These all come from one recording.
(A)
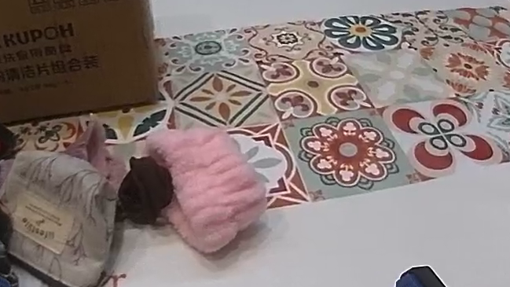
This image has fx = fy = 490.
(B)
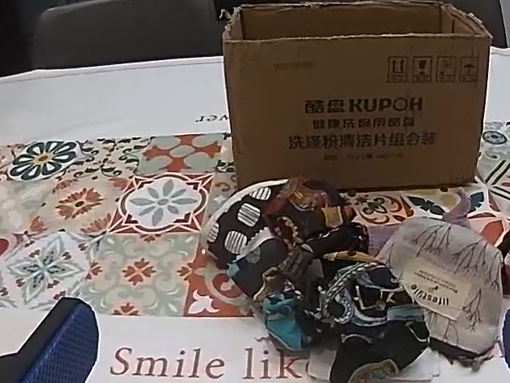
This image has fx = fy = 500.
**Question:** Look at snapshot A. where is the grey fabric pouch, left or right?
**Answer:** left

